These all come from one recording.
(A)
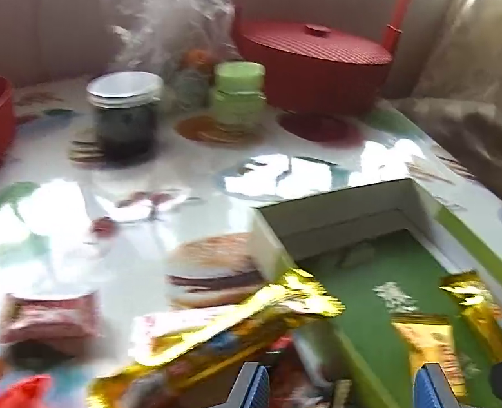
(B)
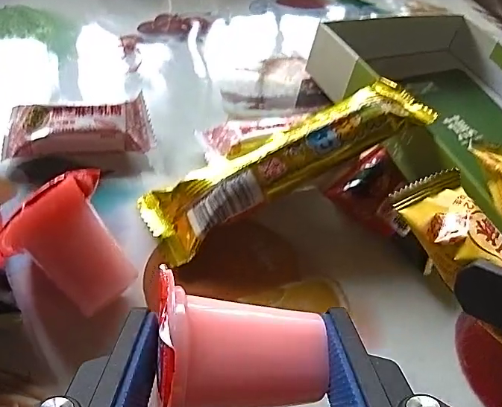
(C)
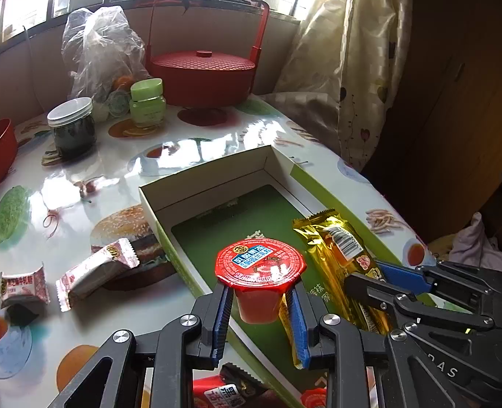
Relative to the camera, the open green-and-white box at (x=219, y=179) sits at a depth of 225 millimeters.
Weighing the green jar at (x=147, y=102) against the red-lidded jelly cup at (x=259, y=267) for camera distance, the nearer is the red-lidded jelly cup.
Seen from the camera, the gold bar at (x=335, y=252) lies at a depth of 156 millimeters.
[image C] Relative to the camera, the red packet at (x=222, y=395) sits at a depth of 93 millimeters.
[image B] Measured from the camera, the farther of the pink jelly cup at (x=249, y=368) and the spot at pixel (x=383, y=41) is the spot at pixel (x=383, y=41).
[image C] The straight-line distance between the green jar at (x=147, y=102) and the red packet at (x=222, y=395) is 338 millimeters.
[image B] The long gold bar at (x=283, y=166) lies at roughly 185 millimeters from the camera.
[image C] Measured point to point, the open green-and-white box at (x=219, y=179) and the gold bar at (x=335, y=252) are 132 millimeters apart.
